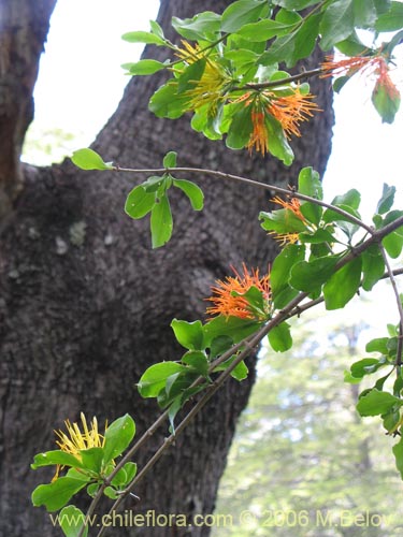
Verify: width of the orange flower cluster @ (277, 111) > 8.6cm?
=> No.
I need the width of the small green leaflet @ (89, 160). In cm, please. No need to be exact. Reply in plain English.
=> To fit around the small green leaflet @ (89, 160), the fingers should spread 1cm.
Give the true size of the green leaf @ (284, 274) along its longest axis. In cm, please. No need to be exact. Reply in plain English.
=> The overall length of the green leaf @ (284, 274) works out to 4cm.
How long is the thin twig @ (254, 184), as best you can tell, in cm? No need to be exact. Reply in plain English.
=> From one end to the other, the thin twig @ (254, 184) is roughly 14cm.
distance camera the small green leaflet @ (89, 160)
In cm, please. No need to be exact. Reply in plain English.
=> From the lens, the small green leaflet @ (89, 160) is about 62cm away.
